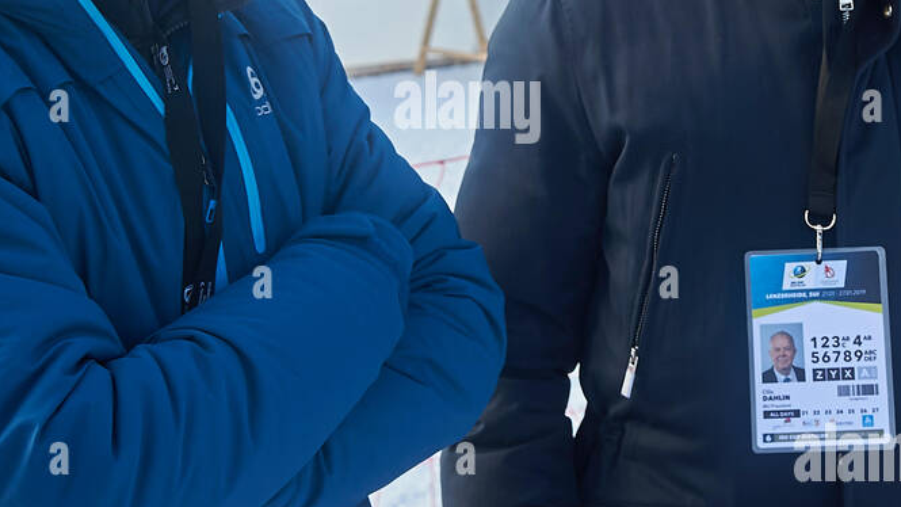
How wide does the hand have to open to take the accreditation badge @ [819, 349]? No need to be exact.
Answer:
0.1 m
What is the Euclidean distance between the badge lanyard @ [832, 96] and the accreditation badge @ [819, 349]?
A. 0.2 m
B. 0.4 m
Answer:
A
Tell me the distance from the camera to the accreditation badge @ [819, 349].
A. 0.7 m
B. 0.4 m
C. 2.2 m
D. 1.3 m
Answer:
D
